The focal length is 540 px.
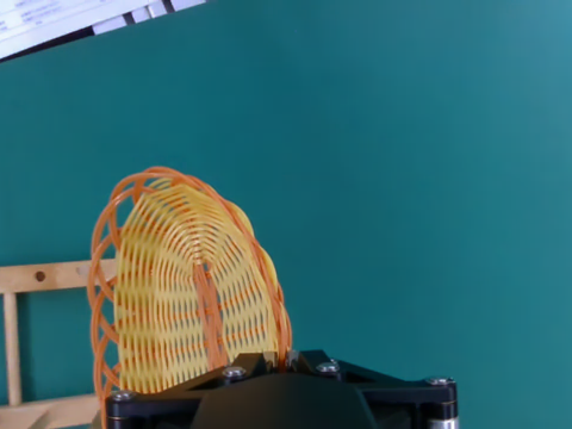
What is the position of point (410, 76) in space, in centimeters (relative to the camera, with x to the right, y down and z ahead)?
(13.3, -14.6, 57.6)

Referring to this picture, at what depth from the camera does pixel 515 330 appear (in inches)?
22.04

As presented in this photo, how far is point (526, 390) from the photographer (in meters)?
0.552

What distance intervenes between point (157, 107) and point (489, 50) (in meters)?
0.369

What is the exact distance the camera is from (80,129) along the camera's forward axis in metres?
0.489

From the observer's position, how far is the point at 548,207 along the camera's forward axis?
592 mm

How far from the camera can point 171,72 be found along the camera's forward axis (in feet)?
1.695

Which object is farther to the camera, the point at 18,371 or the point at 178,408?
the point at 18,371

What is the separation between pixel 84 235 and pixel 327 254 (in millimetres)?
225

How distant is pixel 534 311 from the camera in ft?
1.865

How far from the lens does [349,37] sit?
56.6 centimetres

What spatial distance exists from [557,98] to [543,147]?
0.205ft

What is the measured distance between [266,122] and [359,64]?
0.120 m

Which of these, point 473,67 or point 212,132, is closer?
point 212,132

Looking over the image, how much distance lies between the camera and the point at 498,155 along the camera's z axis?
58.7 centimetres

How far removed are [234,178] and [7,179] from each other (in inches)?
7.74

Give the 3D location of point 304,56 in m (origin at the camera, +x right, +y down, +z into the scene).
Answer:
(0.019, -0.161, 0.551)

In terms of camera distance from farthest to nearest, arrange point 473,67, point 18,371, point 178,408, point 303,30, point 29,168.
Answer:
point 473,67 → point 303,30 → point 29,168 → point 18,371 → point 178,408

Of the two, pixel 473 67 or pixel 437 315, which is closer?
pixel 437 315

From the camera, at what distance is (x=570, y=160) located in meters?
0.607

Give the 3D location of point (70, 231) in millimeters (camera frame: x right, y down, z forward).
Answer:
(-189, 15, 474)

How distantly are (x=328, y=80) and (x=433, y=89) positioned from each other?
4.64 inches

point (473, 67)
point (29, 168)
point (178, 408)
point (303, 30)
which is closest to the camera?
point (178, 408)
